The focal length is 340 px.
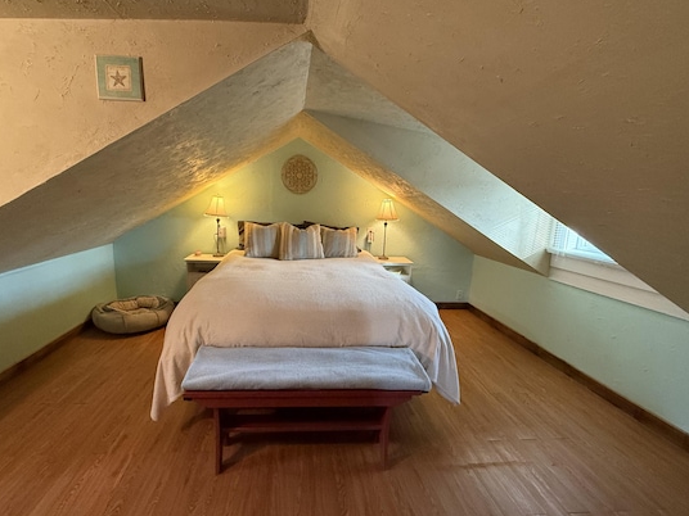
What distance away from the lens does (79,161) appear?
1.18 metres

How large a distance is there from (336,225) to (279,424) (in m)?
2.62

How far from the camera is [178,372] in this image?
1.70m

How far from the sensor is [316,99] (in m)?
2.29

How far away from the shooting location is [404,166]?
107 inches

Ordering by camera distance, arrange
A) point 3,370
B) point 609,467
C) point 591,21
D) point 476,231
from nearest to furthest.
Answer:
point 591,21, point 609,467, point 3,370, point 476,231

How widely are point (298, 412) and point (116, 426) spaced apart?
992 millimetres

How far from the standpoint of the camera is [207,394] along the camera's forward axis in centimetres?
145

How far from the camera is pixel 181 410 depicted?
1.95m

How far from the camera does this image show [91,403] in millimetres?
1940

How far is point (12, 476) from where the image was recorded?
1.39 metres

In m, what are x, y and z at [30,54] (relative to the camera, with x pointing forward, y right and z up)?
(1.08, -1.06, 0.69)

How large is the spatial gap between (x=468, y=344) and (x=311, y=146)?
2.56m

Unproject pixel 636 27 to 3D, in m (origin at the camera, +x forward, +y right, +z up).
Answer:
(0.56, 0.44, 0.35)

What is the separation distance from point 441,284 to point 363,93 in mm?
2650

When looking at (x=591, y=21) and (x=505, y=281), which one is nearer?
(x=591, y=21)

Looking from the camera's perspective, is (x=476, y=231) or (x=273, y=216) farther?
(x=273, y=216)

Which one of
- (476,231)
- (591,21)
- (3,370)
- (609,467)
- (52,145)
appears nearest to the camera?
(591,21)

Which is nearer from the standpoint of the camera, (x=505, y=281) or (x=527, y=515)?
(x=527, y=515)

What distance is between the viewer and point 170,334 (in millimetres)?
1739

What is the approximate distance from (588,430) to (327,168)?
3.10m

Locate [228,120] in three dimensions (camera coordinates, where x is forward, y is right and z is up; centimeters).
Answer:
(181, -64, 75)

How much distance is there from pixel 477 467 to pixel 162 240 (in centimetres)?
346
